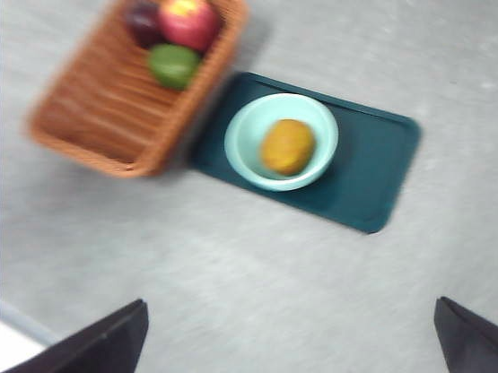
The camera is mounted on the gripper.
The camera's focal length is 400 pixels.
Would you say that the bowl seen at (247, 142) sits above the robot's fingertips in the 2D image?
yes
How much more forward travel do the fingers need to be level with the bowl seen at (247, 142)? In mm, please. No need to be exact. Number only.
376
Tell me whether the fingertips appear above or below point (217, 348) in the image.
above
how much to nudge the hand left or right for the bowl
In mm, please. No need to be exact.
53 left
